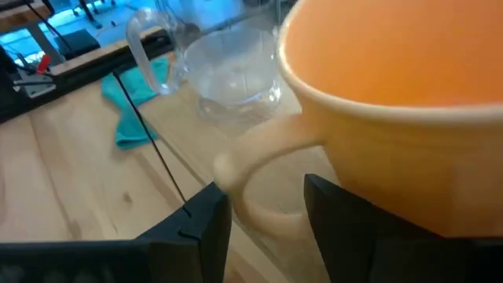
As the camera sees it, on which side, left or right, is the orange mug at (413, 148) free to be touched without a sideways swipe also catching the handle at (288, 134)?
Right
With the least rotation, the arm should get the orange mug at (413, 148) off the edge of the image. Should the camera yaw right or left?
Left
